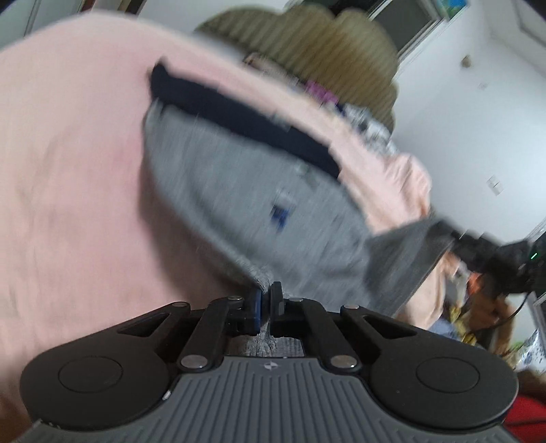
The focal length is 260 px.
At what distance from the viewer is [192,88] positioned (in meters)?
0.336

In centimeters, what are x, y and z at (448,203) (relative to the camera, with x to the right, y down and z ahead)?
(163.6, -24.7, 194.1)

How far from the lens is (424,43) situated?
1.507 meters

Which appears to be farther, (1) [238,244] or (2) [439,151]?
(2) [439,151]

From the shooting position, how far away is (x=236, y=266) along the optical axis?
166 millimetres

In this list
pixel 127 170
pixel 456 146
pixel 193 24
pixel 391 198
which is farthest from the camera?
pixel 456 146

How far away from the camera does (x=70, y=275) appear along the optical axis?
0.111 meters

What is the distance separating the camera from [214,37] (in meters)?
1.217

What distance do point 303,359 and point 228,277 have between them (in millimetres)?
120

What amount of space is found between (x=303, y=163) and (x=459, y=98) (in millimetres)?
2664

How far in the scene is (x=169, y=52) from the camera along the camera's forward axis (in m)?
0.430

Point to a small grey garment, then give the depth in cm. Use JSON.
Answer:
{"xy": [246, 204], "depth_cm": 24.3}

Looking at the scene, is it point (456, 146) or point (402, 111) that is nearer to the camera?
point (456, 146)

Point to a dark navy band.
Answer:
[239,112]

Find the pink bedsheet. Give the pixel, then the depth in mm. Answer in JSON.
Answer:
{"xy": [68, 170], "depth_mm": 144}

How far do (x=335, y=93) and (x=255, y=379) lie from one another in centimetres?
215.1

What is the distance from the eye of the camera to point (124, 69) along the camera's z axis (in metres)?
0.281

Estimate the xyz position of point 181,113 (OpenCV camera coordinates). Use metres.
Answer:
(-0.113, -0.146, 0.282)

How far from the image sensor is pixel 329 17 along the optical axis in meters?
1.236

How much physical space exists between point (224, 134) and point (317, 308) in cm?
27.6
